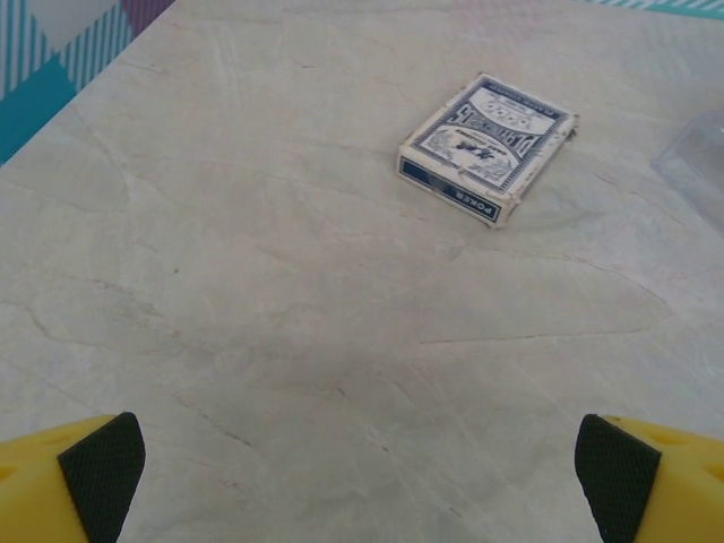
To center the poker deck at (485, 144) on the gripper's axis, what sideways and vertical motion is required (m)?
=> right: 0.069 and up: 0.031
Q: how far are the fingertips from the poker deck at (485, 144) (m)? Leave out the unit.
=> 0.189
